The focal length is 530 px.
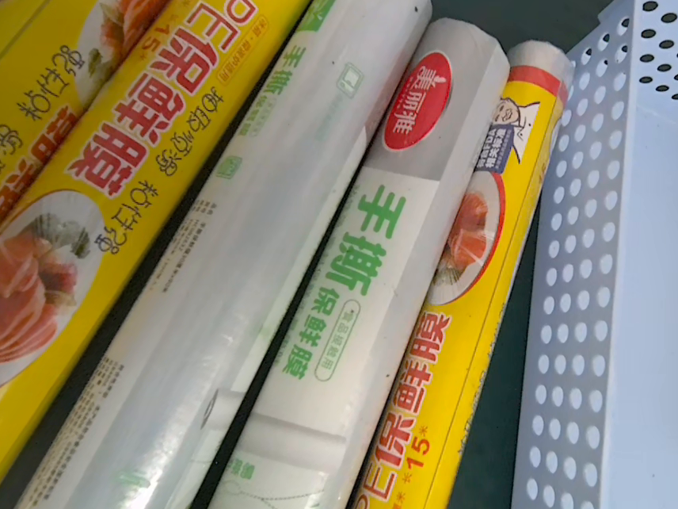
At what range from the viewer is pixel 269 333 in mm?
221

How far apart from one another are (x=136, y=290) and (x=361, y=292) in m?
0.095

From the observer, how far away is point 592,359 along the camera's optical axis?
8.89 inches

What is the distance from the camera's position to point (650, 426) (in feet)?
0.971

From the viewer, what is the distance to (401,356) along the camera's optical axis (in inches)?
9.12

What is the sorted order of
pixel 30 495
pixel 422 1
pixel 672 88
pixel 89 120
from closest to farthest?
pixel 30 495 → pixel 89 120 → pixel 422 1 → pixel 672 88

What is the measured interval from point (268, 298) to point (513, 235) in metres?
0.115

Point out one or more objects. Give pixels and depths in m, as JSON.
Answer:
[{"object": "slim yellow roll", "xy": [435, 409], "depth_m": 0.227}, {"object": "yellow-labelled cylindrical plastic-wrap roll", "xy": [1, 277], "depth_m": 0.200}]

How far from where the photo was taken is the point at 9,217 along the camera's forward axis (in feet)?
0.687

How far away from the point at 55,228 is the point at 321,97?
0.100 m

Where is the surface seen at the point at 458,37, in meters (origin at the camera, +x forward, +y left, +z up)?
(0.249, -0.057, 0.095)

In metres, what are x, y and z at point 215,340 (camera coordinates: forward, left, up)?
(0.205, 0.040, -0.029)

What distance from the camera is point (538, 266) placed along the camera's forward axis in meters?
0.291

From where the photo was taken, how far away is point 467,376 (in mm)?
231

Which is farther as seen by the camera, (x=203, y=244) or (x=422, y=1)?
(x=422, y=1)

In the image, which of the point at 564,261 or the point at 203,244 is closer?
the point at 203,244

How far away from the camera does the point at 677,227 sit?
323 millimetres

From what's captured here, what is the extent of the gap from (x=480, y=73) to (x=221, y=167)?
121 millimetres
